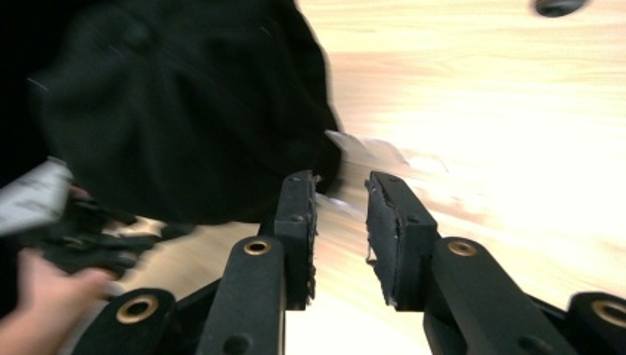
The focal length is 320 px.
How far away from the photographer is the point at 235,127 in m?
0.208

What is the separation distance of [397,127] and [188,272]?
32.3cm

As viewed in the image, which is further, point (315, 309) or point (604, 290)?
point (315, 309)

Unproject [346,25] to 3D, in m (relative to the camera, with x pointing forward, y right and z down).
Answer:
(0.475, 0.050, -0.224)

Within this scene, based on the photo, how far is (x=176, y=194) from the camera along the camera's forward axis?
0.685 feet

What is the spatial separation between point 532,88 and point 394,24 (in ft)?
0.651

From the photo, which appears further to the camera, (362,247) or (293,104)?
(362,247)

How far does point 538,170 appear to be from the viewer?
275 millimetres

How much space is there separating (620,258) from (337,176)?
0.805ft

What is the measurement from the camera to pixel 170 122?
0.188 meters

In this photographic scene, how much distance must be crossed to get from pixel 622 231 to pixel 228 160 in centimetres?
28.8

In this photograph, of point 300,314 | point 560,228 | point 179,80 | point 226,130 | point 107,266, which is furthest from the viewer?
point 300,314

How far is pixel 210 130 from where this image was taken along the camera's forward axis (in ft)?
0.660

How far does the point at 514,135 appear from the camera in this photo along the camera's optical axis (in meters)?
0.297

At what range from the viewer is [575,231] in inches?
9.70

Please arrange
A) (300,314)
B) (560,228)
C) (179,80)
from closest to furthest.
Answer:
(179,80), (560,228), (300,314)

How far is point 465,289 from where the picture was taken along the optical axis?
0.058 m

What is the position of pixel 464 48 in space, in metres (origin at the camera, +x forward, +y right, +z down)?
(0.362, 0.172, -0.146)

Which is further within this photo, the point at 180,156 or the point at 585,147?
the point at 585,147

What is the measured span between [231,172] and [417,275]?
166 millimetres

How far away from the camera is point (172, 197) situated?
0.210m

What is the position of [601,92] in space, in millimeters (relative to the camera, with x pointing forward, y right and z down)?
(277, 251, -73)

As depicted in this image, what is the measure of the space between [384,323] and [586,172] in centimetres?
20.9
